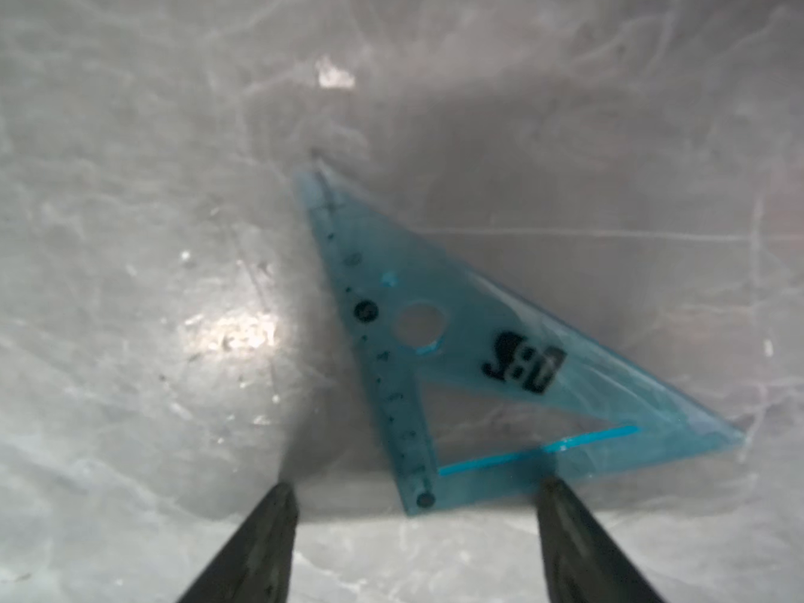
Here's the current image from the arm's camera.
> Relative to my fingertips, how far to the side is the blue set square at (466, 371)? Reply in plain English.
1.1 cm to the right, approximately.
> Which way, up or down in the wrist camera picture, should the jaws move so they point straight at the blue set square at (466, 371)? Reply in plain English.
Looks like up.
